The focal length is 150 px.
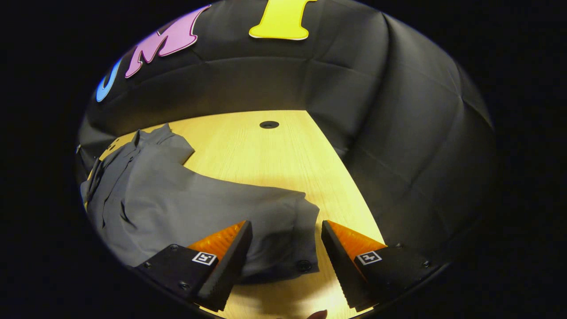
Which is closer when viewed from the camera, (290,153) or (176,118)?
(290,153)

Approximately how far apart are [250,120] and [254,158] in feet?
0.603

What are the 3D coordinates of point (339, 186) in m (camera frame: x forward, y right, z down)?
(0.214, 0.088, 0.042)

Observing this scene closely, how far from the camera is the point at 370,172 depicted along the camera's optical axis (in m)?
0.428

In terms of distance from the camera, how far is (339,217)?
17.0cm

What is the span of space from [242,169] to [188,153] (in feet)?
0.495

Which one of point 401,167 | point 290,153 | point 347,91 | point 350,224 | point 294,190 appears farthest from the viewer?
point 347,91

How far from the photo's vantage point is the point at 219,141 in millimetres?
297

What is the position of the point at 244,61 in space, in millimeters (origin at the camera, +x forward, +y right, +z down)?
(297, -115, -330)

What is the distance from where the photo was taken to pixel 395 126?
0.313 meters

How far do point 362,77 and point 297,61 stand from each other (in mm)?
220

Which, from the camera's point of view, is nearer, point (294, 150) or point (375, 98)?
point (294, 150)

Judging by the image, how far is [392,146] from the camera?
33.8cm

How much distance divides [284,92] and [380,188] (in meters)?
0.485

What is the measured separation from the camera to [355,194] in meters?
0.200

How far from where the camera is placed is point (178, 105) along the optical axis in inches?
14.50

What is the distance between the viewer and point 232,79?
1.116ft

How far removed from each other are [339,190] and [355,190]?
0.029 meters

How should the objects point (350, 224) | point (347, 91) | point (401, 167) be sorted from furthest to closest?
point (347, 91) > point (401, 167) > point (350, 224)

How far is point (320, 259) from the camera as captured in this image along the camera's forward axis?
12.4cm

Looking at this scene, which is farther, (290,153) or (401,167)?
(401,167)

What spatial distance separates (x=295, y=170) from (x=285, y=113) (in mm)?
279

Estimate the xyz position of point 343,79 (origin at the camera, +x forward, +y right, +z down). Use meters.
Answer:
(0.357, 0.190, -0.310)
